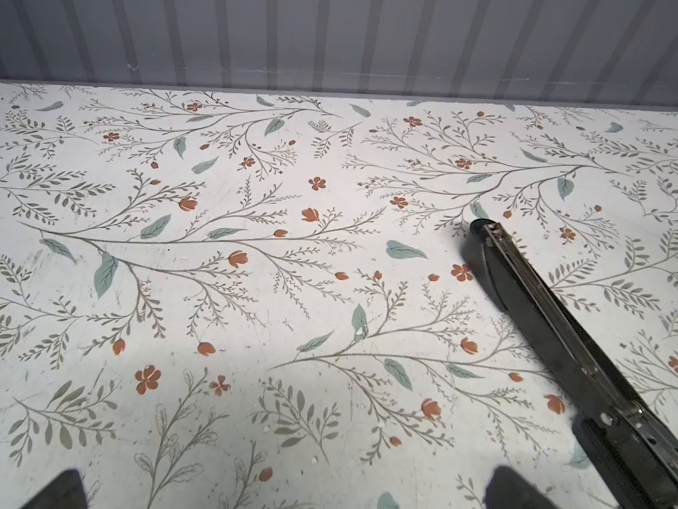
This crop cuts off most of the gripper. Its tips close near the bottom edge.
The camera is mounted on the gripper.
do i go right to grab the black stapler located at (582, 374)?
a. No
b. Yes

b.

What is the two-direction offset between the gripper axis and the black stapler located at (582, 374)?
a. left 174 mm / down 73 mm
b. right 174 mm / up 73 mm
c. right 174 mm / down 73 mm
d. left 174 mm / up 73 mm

c.

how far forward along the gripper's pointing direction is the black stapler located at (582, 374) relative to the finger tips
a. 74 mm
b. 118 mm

b.

